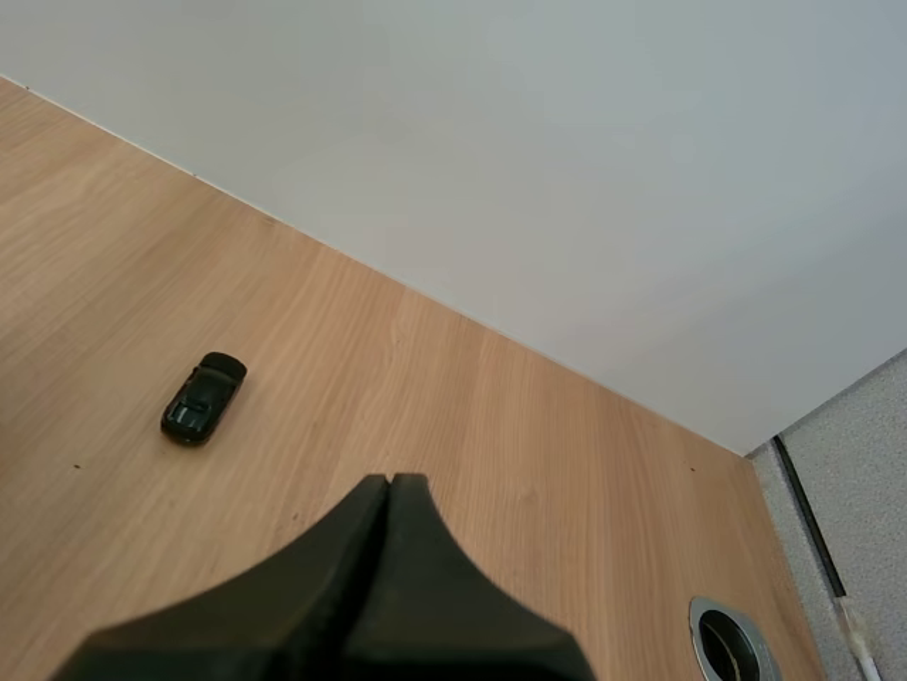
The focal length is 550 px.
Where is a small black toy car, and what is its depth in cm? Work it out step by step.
Location: (193, 412)
Edge pixels: (182, 386), (224, 410)
Apparent size = sqrt((224 - 182)^2 + (410 - 386)^2) = 48 px
Actual size: about 2.7 cm
Distance from the camera = focal length * actual size / apparent size = 550 * 2.7 / 48 = 30.9 cm
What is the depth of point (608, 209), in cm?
43.8
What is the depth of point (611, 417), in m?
0.521
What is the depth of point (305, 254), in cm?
46.7
